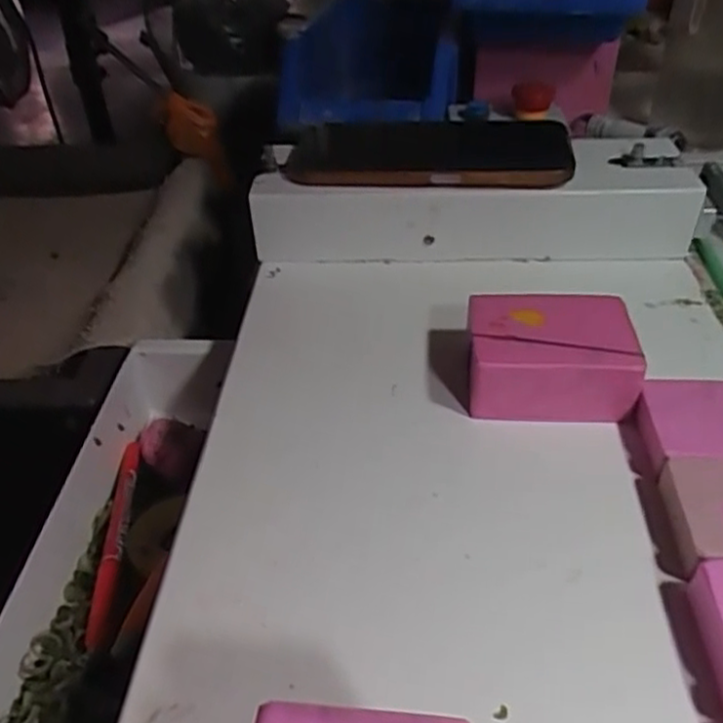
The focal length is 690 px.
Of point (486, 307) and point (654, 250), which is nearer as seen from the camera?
point (486, 307)

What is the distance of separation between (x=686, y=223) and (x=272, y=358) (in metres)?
0.236

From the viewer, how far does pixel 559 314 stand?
310 mm

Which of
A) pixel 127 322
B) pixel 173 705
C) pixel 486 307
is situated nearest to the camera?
pixel 173 705

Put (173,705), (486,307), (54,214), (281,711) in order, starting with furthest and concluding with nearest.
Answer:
(54,214) > (486,307) > (173,705) > (281,711)

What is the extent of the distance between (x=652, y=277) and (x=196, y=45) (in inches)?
29.20

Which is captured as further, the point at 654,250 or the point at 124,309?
the point at 124,309

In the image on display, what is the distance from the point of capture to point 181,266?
60.6 cm

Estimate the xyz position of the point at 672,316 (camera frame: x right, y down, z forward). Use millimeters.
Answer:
(163, -24, 361)

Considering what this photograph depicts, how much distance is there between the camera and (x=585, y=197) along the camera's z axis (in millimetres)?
372

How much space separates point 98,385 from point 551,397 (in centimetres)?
29.3

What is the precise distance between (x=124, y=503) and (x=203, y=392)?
3.73 inches

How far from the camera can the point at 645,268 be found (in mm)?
400

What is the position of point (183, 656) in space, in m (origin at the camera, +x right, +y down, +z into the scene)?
(-0.060, 0.100, 0.234)

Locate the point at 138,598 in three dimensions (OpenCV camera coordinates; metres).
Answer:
(-0.107, 0.114, 0.330)

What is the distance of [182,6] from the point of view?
93.2cm

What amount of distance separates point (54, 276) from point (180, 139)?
0.198 meters

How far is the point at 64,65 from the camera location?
1.322 metres

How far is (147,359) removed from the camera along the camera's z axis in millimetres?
437

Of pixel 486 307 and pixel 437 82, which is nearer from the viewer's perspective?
pixel 486 307

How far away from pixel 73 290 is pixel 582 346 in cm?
48.6

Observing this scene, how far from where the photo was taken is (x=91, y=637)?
0.314 meters

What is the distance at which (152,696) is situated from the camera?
225mm
